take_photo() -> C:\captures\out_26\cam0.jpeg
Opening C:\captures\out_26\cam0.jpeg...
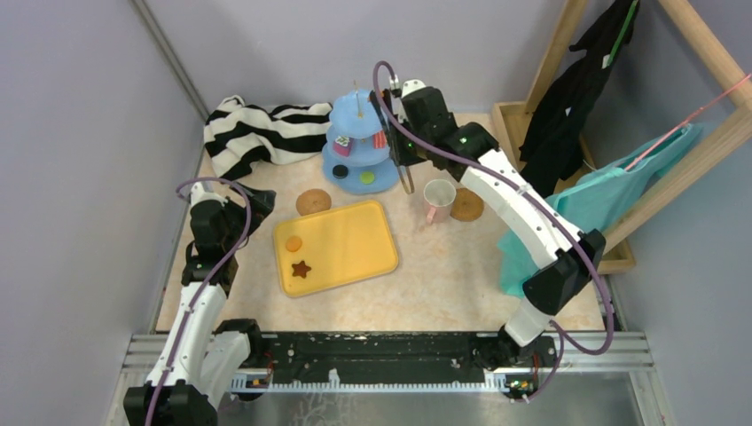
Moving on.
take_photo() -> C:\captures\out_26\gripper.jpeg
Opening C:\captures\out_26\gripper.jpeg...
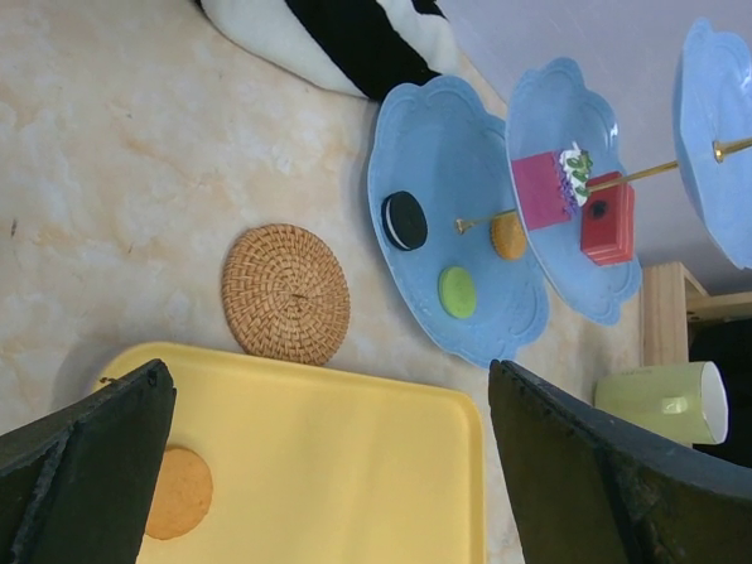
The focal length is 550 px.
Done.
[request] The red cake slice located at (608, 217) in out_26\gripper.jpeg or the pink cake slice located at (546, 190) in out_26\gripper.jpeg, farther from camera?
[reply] the red cake slice
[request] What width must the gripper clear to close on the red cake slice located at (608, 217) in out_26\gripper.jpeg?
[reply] 3.9 centimeters
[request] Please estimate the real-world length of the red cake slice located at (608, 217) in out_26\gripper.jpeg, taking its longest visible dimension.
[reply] 5.9 centimeters
